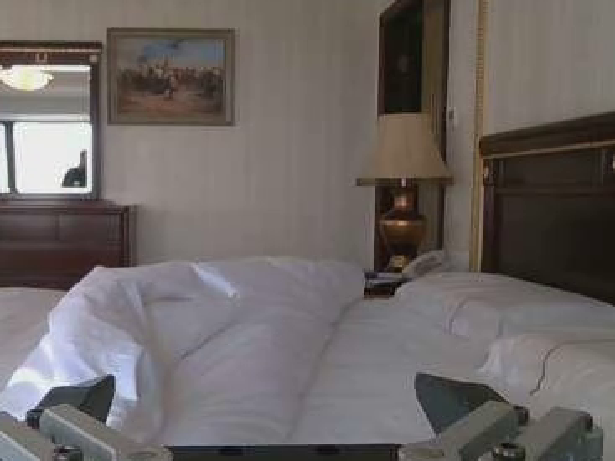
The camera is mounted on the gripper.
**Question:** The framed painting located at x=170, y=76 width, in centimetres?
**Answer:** It measures about 77 centimetres.

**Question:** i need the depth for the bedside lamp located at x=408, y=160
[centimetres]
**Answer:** Depth: 289 centimetres.

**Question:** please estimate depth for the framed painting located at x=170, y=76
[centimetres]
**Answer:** The framed painting located at x=170, y=76 sits about 417 centimetres away.

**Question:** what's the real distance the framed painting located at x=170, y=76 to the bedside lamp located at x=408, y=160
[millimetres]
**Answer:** Approximately 1850 millimetres.

